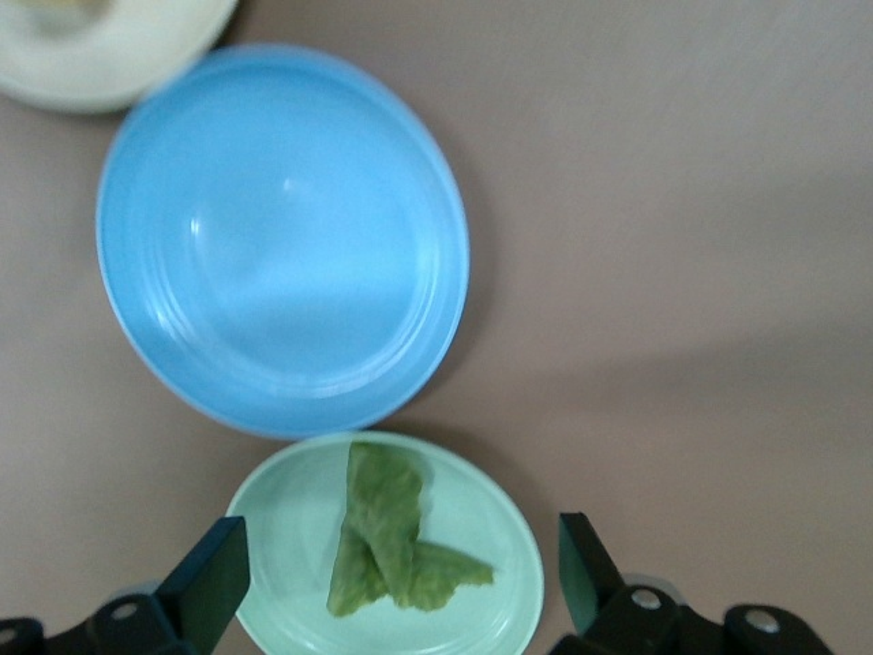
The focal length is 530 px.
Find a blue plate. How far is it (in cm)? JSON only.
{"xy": [278, 244], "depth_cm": 28.8}
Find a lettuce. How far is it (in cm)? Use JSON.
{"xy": [388, 539], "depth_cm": 29.8}
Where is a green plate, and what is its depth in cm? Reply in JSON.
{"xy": [295, 526], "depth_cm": 33.1}
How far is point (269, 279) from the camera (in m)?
0.294
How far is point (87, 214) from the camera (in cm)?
30.0
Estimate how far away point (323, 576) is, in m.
0.338
